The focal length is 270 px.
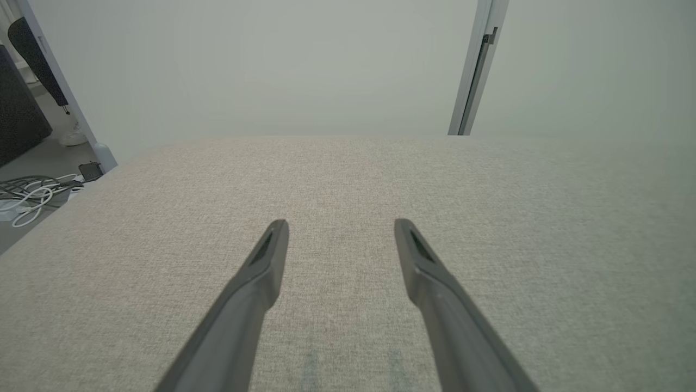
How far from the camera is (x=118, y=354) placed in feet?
0.517

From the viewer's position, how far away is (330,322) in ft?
0.560

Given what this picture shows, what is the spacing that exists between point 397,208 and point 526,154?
23.2 cm

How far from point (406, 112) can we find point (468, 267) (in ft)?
1.887

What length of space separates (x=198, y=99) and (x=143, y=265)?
59.1 cm

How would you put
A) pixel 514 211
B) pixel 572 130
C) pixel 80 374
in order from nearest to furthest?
pixel 80 374, pixel 514 211, pixel 572 130

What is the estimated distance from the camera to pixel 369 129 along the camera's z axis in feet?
2.356

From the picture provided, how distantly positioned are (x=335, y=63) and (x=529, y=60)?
466 mm

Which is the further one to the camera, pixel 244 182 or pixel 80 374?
pixel 244 182

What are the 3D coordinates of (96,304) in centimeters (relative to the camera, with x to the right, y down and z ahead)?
(-17.9, 6.8, 18.4)

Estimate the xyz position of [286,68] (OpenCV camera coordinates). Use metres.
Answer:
(-0.143, -0.331, 0.622)

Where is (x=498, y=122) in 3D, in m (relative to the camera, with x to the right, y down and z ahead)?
(0.411, -0.237, 0.717)

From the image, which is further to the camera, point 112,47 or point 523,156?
point 112,47

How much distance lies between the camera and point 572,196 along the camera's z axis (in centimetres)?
27.3

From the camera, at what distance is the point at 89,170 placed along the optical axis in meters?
0.964

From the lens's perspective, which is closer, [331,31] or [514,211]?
[514,211]

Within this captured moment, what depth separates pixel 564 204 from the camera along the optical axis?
26.1cm

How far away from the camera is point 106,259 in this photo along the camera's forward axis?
0.215 meters

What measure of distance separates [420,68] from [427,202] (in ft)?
1.632

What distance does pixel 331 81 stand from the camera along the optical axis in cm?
64.3

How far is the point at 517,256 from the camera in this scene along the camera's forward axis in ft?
0.686

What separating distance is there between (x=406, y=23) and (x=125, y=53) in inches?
25.32

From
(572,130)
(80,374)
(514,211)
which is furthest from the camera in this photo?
(572,130)
